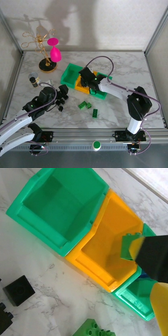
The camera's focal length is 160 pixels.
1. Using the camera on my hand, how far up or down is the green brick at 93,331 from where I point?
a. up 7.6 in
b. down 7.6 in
b.
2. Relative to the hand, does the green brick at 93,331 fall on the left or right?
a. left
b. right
b.
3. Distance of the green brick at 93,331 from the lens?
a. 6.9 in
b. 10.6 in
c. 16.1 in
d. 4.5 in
b.
